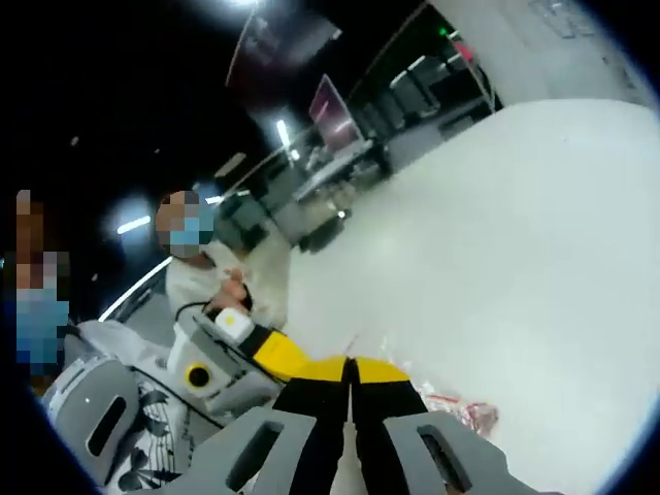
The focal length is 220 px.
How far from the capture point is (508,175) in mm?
257

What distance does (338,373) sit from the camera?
0.089 metres

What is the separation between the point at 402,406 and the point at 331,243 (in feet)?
1.432

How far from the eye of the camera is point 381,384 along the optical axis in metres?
0.080

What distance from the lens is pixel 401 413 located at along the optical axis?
59 millimetres

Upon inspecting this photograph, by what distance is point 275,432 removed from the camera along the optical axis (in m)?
0.050

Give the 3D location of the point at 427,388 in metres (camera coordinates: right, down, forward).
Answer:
(0.060, 0.095, 0.127)

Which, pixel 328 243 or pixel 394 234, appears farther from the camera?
pixel 328 243

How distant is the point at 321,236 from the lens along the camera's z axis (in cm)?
56.2

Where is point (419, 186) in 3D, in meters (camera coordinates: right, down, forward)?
(0.172, -0.158, 0.459)

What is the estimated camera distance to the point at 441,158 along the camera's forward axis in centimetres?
52.7

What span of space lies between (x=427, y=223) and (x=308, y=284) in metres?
0.231

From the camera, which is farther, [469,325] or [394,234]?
[394,234]

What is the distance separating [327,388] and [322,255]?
1.311 ft

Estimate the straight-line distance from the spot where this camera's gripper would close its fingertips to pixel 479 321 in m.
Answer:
0.096

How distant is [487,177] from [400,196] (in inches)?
8.22

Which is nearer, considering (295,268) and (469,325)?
(469,325)

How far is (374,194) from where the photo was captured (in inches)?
24.41

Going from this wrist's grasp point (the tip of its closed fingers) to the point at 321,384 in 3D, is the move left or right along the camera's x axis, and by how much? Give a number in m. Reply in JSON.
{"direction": "left", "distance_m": 0.021}

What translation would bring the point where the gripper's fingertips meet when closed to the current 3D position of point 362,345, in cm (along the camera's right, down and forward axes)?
(0.7, 3.3, 7.2)

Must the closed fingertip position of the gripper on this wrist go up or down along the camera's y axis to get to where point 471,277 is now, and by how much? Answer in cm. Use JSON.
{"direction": "up", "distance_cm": 3.4}

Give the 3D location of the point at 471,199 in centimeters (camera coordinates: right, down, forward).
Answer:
(19.2, -8.4, 28.0)

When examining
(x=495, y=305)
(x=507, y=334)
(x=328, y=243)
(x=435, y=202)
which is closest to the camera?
(x=507, y=334)

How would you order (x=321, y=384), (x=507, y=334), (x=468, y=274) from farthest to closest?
(x=468, y=274), (x=507, y=334), (x=321, y=384)

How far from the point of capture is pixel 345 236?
1.551ft

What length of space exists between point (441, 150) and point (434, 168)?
0.178 m

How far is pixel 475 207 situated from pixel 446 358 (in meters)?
0.216
